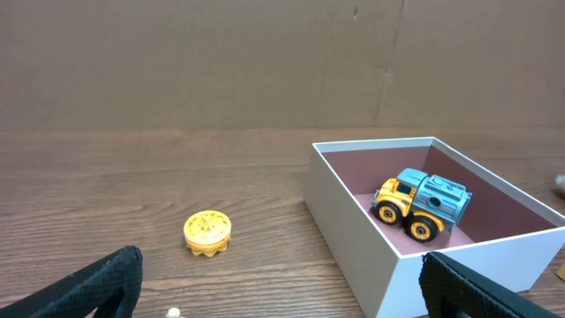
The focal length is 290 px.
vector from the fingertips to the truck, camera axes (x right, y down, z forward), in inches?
(6.6, 0.6, 9.8)

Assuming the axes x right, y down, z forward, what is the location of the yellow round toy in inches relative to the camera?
(-3.3, 2.8, 12.5)

